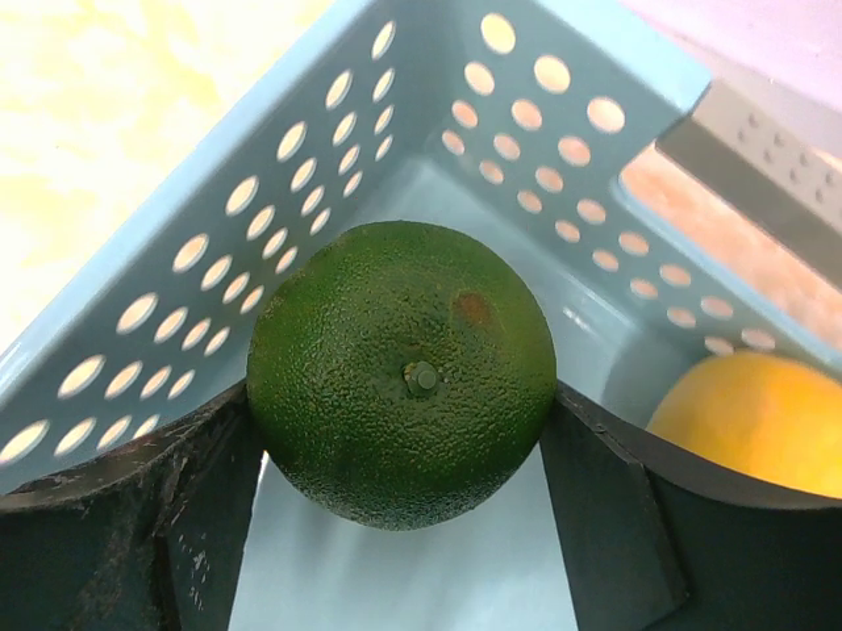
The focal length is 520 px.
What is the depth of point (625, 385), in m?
0.173
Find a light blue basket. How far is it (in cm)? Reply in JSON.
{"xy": [366, 125], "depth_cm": 13.0}
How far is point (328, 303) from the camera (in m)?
0.110
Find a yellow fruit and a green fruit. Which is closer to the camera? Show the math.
Yellow fruit: at (758, 414), depth ≈ 12.7 cm
Green fruit: at (401, 371), depth ≈ 10.6 cm
Compare the depths: 10.6 < 12.7
Closer to the camera: green fruit
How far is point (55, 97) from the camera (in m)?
0.168
